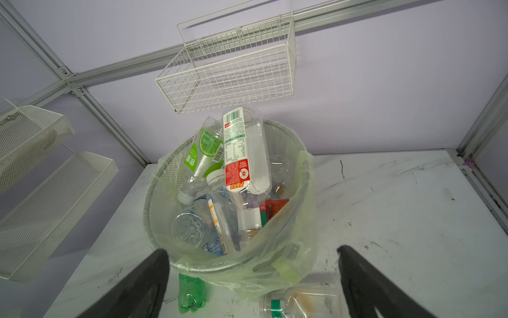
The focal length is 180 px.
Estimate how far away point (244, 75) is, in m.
0.49
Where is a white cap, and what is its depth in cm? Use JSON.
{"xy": [219, 172], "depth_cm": 31.0}
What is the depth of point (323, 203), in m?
0.50
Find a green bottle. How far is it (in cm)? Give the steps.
Position in the image: (193, 294)
Endpoints: (178, 293), (207, 294)
Size in the image = √((207 − 178)² + (294 − 293)²) = 29 px
Actual size ≈ 6.4 cm
Depth = focal length × actual size ÷ size in the image = 180 × 6.4 ÷ 29 = 39.7 cm
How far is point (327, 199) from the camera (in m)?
0.51
